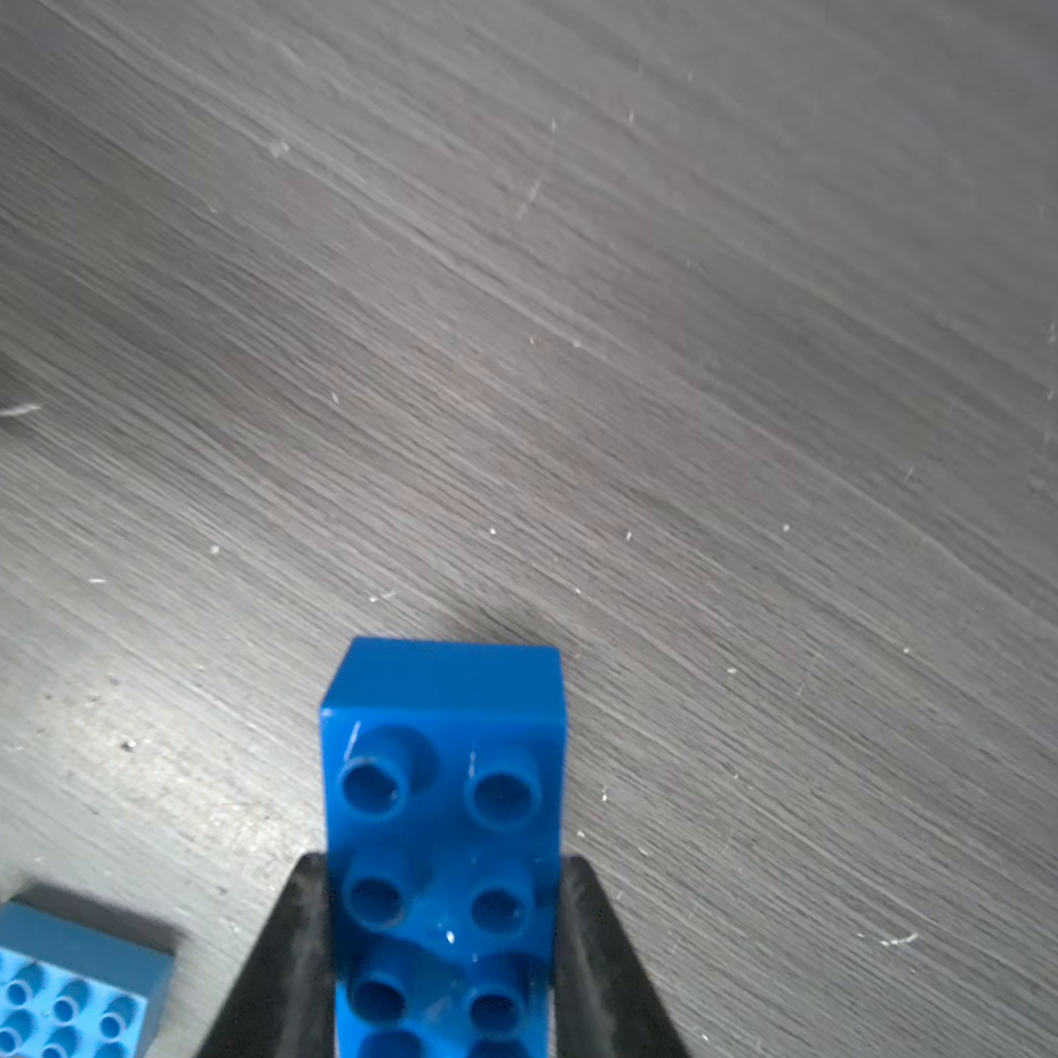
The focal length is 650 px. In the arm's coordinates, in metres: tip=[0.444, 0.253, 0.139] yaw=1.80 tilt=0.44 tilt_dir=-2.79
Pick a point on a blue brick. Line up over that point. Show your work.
Blue brick: at (444, 728)
Going straight down, the gripper lands at: (512, 893)
Error right in the image ≈ -0.009 m
Error up in the image ≈ 0.027 m
Image right, in the arm's axes = (cos(yaw), sin(yaw)) = (cos(1.80), sin(1.80)) = (-0.227, 0.974)
Image up, in the arm's axes = (-sin(yaw), cos(yaw)) = (-0.974, -0.227)
Move = error right * image right + error up * image up = -0.009 * (-0.227, 0.974) + 0.027 * (-0.974, -0.227) = (-0.024, -0.015) m
Goal = tip + move = (0.444, 0.253) + (-0.024, -0.015) = (0.420, 0.238) m
Distance to move = sqrt((-0.024)^2 + (-0.015)^2) = 0.028 m
Already lined up (within 0.02 m)? 0.028 >= 0.02, so no
